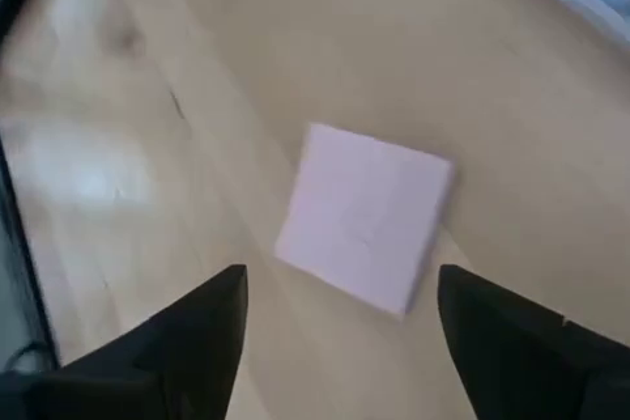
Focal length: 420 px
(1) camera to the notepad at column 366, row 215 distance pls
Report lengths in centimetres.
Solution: 20.4 cm.
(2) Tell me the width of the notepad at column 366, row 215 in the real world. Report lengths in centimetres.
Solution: 7.8 cm.
